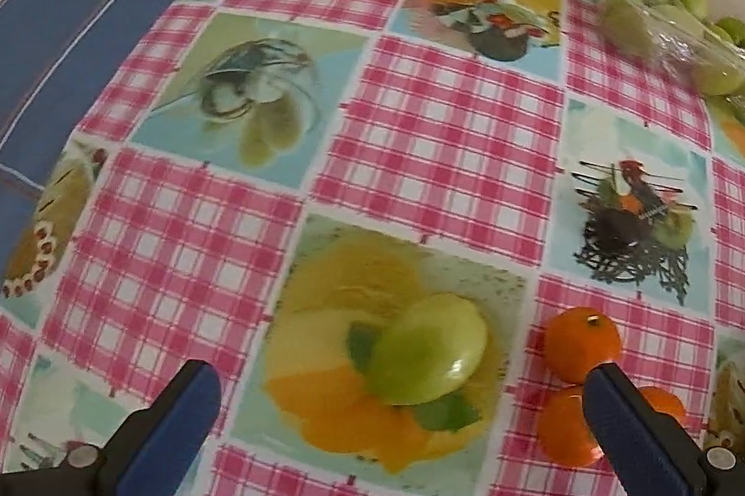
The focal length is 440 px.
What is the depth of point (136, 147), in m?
0.22
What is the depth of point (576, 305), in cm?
20.5
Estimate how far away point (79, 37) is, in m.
0.25
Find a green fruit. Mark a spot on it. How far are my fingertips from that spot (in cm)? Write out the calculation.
Where the fingertips would meet: at (397, 349), depth: about 13.1 cm
Green fruit: at (427, 352), depth: about 16.0 cm
Ahead = object depth - fingertip depth = 16.0 - 13.1 = 2.9 cm
Right of the fingertips: about 1.1 cm
Down from the fingertips: about 0.9 cm
Total distance = sqrt(ahead^2 + right^2 + down^2) = sqrt(2.9^2 + 1.1^2 + 0.9^2) = 3.2 cm
